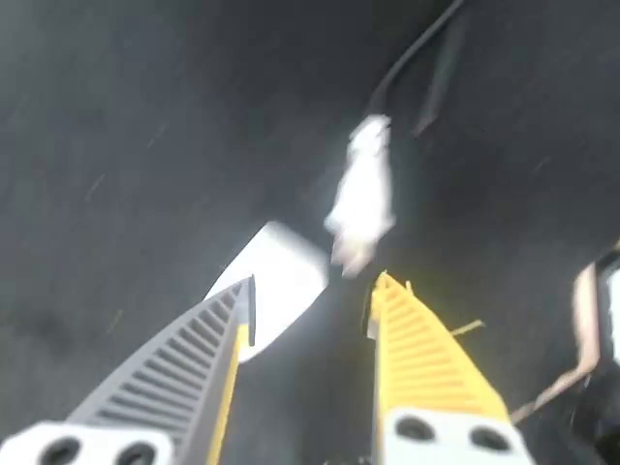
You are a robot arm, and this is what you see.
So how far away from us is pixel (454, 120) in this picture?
16.8 cm

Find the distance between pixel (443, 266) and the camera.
19.3 cm

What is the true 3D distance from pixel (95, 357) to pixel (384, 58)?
18.5 cm

